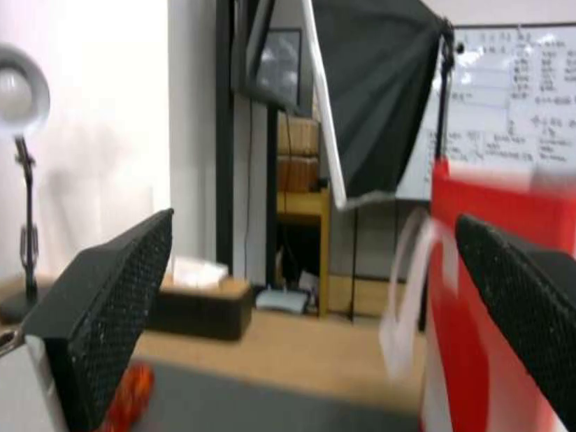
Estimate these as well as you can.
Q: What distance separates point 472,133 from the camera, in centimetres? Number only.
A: 221.4
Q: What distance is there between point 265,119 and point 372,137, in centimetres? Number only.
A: 52.6
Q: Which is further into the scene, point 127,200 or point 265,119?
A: point 265,119
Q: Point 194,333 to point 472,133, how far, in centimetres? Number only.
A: 213.7
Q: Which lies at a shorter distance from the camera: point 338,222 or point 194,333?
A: point 194,333
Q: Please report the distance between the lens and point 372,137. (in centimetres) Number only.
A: 100.2
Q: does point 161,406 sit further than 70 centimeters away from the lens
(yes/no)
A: No.
